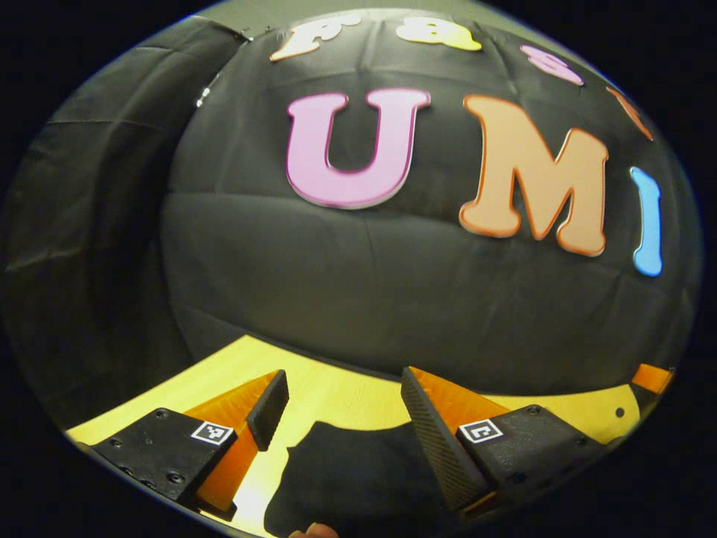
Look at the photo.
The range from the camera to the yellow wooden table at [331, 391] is 35 centimeters.
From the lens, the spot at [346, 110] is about 37 centimeters away.
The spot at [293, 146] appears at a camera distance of 42 centimeters.
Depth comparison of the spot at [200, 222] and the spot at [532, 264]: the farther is the spot at [200, 222].
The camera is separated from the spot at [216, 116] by 45 centimeters.
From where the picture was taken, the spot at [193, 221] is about 50 centimeters away.
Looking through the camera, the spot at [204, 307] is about 53 centimeters away.
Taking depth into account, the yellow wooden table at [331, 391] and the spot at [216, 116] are 82 centimeters apart.
